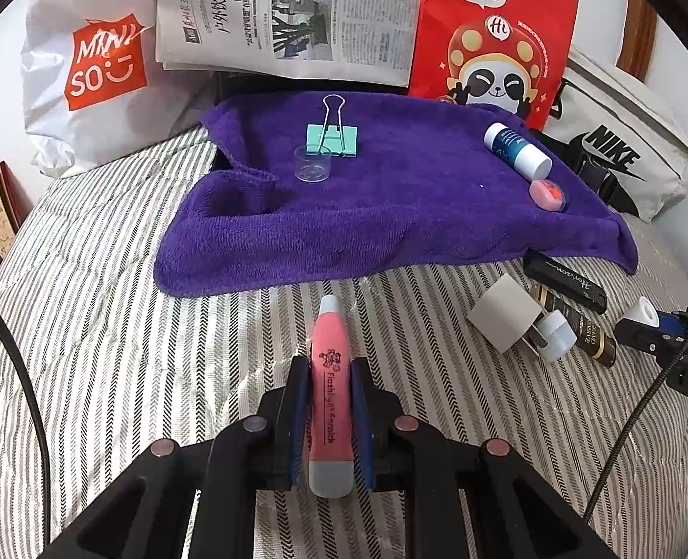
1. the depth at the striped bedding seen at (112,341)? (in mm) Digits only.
119
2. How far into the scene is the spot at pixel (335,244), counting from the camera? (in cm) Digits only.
13.7
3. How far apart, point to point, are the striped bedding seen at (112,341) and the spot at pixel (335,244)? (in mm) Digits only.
126
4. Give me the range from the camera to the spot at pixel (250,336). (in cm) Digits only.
13.1
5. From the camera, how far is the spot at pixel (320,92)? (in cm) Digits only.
25.8
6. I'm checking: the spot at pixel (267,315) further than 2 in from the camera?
yes
